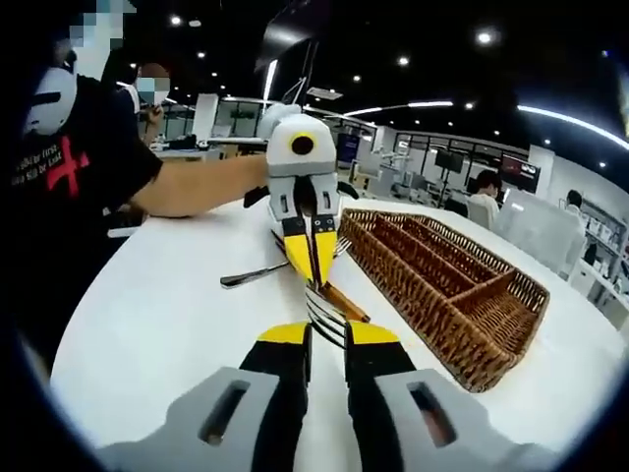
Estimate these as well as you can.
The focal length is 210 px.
- range offset point x=401, y=194 behind point x=482, y=276: 184.4 inches
- range offset point x=257, y=209 behind point x=446, y=342: 12.1 inches
- range offset point x=314, y=278 behind point x=394, y=353: 4.2 inches
- depth to point x=211, y=108: 169.9 inches
